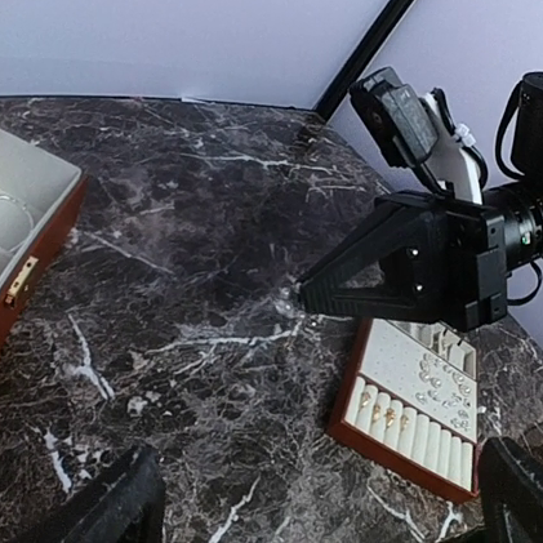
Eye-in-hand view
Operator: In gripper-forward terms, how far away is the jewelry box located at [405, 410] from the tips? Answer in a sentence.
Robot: The jewelry box located at [405, 410] lies ahead of the gripper tips, along the gripper axis, by 214 millimeters.
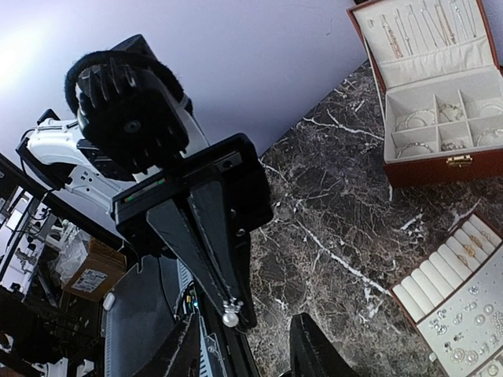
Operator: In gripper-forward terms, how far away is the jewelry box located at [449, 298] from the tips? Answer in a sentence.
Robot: The jewelry box located at [449, 298] lies ahead of the gripper tips, along the gripper axis, by 89 millimeters.
